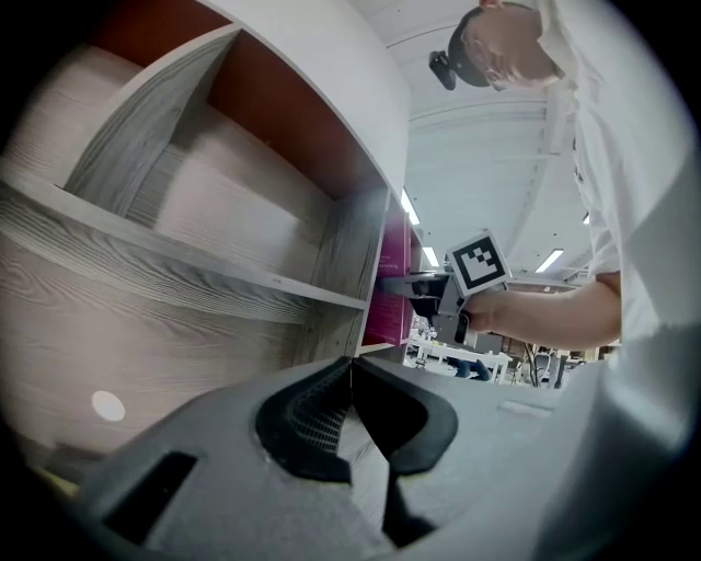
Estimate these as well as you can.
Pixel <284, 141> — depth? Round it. 21 centimeters
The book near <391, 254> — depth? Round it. 28 centimeters
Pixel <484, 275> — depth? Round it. 17 centimeters
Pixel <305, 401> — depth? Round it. 6 centimeters
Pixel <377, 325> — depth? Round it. 30 centimeters
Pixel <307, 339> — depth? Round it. 28 centimeters
